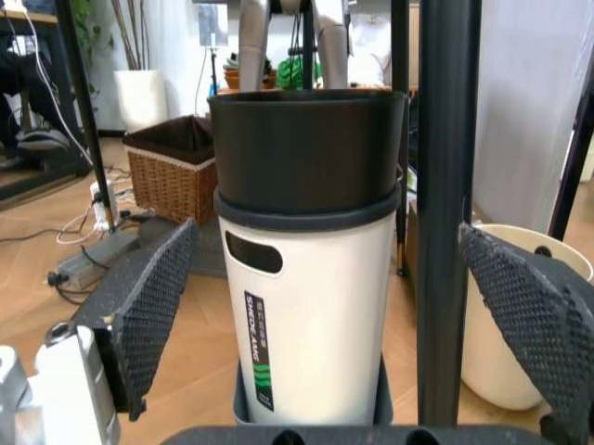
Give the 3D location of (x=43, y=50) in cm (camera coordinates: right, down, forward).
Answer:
(-164.9, -85.6, 195.8)

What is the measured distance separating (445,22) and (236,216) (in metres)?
0.217

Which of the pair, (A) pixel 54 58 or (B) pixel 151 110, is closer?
(A) pixel 54 58

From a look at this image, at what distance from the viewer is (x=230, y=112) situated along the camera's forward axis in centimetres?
27.0

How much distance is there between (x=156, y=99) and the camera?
256.0 cm

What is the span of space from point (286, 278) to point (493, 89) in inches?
34.83

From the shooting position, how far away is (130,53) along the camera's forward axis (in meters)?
2.546

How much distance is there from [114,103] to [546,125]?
3.376 m

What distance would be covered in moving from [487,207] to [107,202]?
1451 millimetres

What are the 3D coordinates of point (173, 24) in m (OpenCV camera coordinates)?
(-1.085, -1.343, 2.676)

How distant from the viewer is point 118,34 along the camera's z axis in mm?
2755

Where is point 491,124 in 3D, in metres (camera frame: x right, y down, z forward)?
(0.577, -0.218, 0.870)

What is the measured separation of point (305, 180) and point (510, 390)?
589 millimetres

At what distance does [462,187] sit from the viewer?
0.251m

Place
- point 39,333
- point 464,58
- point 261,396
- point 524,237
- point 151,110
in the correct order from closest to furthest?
point 464,58 → point 261,396 → point 524,237 → point 39,333 → point 151,110

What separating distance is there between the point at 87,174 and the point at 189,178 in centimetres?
147.2

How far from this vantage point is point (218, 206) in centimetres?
32.4

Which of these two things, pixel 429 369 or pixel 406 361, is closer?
pixel 429 369

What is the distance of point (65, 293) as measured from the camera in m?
0.986

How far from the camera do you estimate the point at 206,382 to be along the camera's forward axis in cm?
71.2

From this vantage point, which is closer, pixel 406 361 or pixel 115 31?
pixel 406 361

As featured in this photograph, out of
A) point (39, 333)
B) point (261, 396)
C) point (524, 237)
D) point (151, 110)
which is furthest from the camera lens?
point (151, 110)

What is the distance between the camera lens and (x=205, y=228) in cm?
109.2
